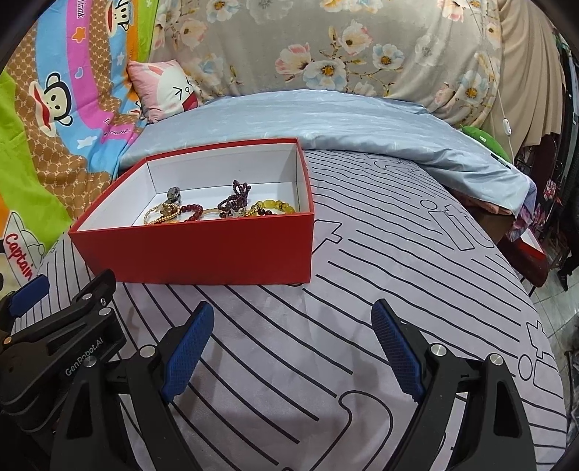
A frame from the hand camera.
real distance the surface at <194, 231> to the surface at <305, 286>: 9.4 centimetres
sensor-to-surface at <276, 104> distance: 79.0 centimetres
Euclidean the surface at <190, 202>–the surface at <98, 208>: 12.9 centimetres
